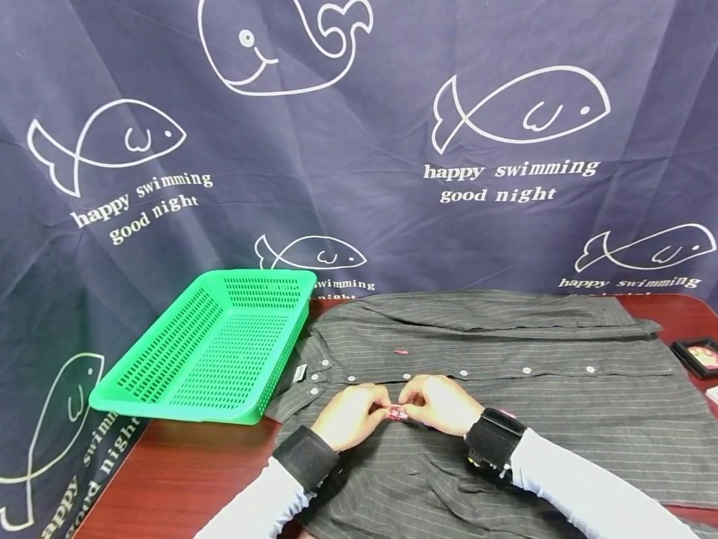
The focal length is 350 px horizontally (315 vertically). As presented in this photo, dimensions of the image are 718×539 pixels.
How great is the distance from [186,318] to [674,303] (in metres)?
0.989

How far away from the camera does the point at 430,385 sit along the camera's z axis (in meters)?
0.462

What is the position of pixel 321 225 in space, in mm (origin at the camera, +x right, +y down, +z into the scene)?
(-69, -90, 665)

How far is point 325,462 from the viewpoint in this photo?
41.1cm

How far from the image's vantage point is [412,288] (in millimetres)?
762

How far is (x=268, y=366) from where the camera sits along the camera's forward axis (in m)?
0.547

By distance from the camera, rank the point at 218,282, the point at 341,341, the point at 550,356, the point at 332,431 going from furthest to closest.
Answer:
the point at 218,282 → the point at 341,341 → the point at 550,356 → the point at 332,431

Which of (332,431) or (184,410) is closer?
(332,431)

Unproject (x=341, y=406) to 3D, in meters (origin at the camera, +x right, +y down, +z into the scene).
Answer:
(-0.022, 0.200, 0.468)

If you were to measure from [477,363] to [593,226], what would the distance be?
1.072 feet

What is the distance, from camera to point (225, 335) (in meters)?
0.759

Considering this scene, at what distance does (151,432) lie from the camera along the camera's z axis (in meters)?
0.606

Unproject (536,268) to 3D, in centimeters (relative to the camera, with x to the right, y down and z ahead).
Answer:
(34.1, -0.1, 65.0)

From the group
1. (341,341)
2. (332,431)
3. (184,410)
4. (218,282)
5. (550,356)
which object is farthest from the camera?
(218,282)

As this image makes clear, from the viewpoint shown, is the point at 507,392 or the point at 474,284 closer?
the point at 507,392

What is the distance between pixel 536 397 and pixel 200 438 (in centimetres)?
53.4

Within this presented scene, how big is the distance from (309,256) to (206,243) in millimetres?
213

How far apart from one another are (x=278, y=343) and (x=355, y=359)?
0.143 metres

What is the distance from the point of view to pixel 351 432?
44.5cm

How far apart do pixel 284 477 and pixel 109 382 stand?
1.143ft

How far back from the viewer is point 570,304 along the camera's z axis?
639 mm

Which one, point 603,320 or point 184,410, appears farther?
point 603,320

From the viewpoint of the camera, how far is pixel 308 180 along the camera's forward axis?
596 mm
